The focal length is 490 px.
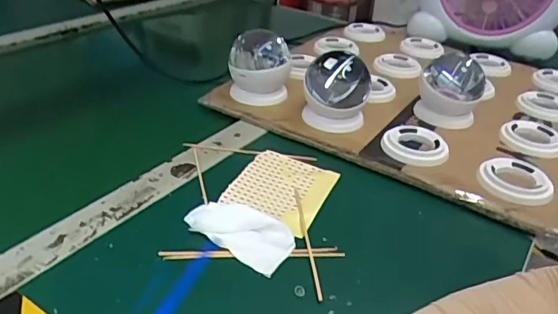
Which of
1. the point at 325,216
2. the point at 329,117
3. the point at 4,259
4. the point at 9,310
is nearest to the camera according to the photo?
the point at 9,310

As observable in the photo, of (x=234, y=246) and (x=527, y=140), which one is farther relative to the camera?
(x=527, y=140)

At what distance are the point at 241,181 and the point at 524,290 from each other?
0.899 feet

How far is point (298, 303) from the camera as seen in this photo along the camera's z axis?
37.2 cm

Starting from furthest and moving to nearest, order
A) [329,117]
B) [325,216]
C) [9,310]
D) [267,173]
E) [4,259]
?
1. [329,117]
2. [267,173]
3. [325,216]
4. [4,259]
5. [9,310]

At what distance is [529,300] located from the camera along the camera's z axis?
0.292 metres

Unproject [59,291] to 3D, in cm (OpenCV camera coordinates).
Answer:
(-15.9, 9.8, 35.7)

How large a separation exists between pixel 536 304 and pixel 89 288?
0.993 feet

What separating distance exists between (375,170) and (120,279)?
11.30 inches

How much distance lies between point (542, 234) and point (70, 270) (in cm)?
41.3

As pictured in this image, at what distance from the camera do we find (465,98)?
0.593m

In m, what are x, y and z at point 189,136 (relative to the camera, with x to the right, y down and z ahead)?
(-0.185, -0.042, 1.022)

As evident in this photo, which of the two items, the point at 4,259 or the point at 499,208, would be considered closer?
the point at 4,259

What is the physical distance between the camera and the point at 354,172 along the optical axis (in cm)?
53.1

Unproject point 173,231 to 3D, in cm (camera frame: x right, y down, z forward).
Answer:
(-9.1, 6.5, 42.3)

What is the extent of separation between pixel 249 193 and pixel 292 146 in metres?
0.122

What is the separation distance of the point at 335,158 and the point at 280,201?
10.7cm

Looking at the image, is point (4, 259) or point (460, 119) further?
point (460, 119)

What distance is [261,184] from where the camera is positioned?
49.5 centimetres

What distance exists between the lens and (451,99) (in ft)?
1.941

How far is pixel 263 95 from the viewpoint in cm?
63.6

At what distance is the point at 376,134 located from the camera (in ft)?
1.964

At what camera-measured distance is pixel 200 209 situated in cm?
43.8
